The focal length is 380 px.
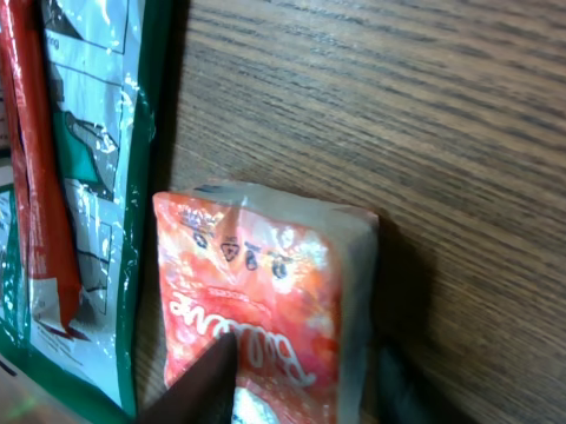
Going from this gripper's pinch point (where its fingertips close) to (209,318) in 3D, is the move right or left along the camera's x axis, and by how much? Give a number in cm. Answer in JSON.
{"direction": "left", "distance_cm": 2.3}

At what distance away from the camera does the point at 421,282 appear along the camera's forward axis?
3.52 inches

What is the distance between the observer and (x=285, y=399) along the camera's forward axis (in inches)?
3.41

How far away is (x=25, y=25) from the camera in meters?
0.121

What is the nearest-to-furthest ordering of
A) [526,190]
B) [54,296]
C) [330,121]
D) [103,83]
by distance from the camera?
[526,190], [330,121], [103,83], [54,296]

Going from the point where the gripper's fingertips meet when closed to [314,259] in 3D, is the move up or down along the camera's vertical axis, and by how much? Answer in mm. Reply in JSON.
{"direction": "up", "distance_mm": 25}

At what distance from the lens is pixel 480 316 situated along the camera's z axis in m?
0.083

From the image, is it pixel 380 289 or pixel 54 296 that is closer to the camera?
pixel 380 289

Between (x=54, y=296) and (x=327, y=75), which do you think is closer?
(x=327, y=75)

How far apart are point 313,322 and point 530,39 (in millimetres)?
68

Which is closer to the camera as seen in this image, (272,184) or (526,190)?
(526,190)

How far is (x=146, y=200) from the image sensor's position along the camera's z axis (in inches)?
5.36

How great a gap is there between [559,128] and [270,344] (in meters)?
0.073

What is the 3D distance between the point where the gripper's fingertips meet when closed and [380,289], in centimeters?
2.4

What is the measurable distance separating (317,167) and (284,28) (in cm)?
3.5

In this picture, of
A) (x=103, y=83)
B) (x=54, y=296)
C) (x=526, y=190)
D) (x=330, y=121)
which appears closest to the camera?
(x=526, y=190)

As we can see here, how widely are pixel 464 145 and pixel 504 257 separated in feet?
0.083

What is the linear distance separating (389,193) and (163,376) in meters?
0.127

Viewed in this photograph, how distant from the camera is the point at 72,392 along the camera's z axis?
0.189 m

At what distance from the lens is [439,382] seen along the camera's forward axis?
9.3cm

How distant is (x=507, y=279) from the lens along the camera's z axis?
78 mm

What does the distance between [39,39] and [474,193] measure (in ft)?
0.441

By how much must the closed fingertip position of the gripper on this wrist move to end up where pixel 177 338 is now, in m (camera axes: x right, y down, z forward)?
(-0.033, -0.001, 0.008)

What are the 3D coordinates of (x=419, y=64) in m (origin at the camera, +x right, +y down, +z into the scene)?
(0.029, -0.031, 0.079)

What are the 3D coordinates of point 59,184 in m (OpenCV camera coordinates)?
(-0.078, -0.010, 0.138)

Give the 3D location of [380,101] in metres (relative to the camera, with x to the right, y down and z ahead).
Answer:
(0.022, -0.025, 0.086)

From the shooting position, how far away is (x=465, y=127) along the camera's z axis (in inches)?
3.02
